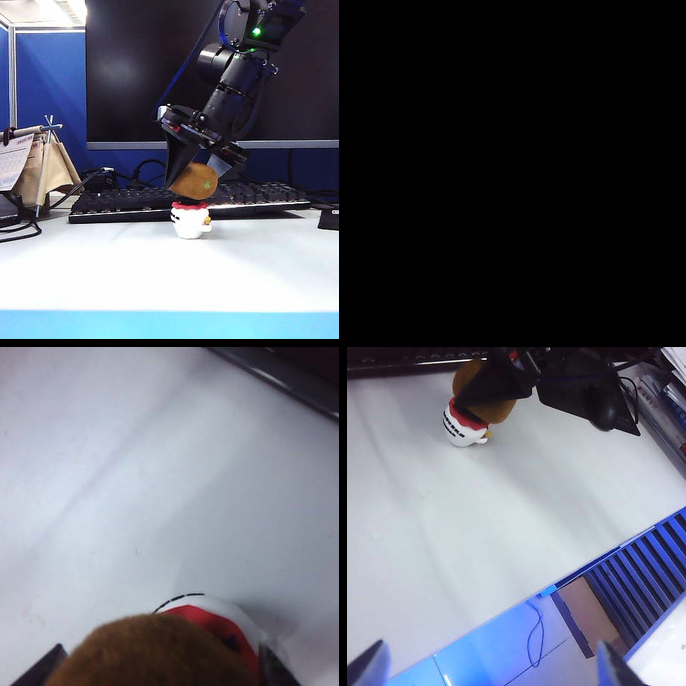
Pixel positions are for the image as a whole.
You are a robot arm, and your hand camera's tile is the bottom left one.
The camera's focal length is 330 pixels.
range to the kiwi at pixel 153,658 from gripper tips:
1 in
